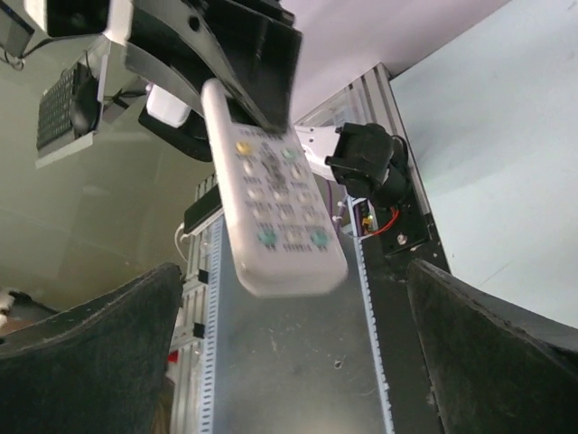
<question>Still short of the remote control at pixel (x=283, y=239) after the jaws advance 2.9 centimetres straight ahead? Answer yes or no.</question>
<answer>no</answer>
